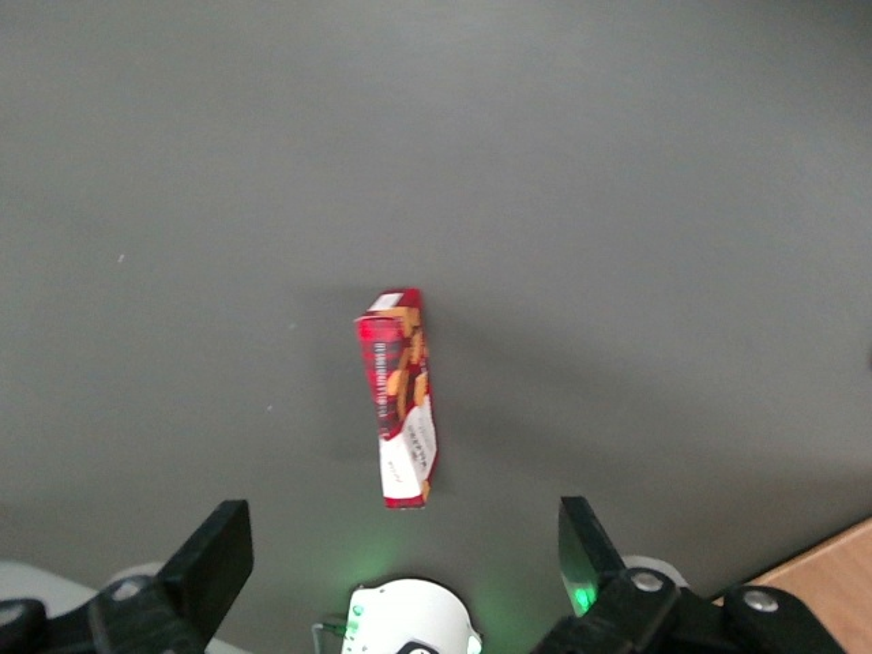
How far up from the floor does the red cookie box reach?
110 mm
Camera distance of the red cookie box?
487 mm
